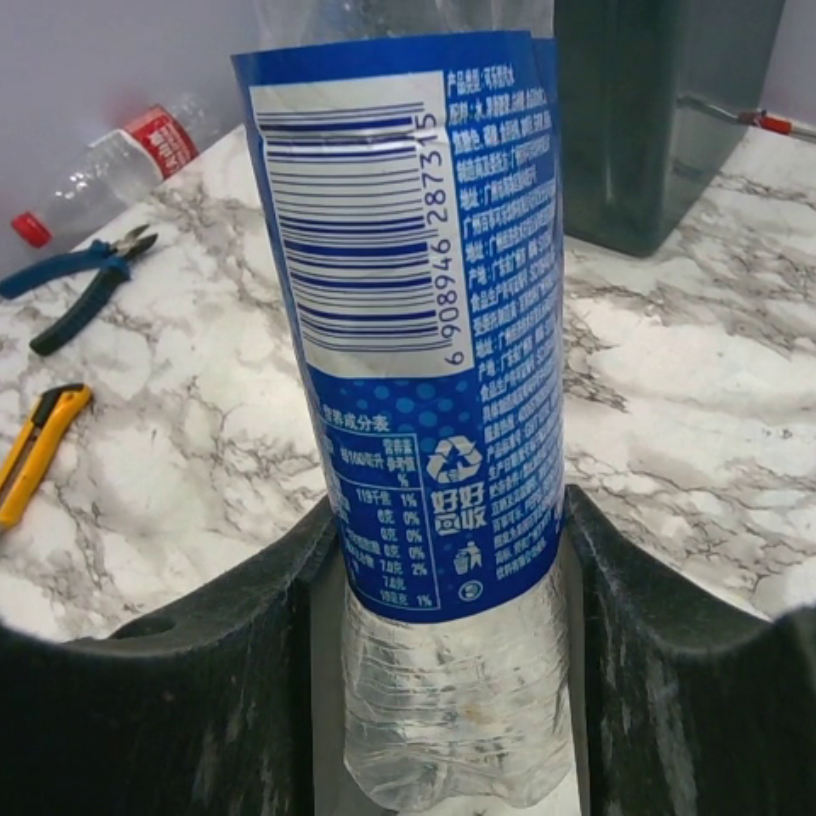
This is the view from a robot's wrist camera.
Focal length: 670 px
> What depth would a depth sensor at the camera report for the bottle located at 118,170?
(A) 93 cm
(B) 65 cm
(B) 65 cm
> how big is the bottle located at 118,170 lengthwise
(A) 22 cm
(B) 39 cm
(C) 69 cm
(A) 22 cm
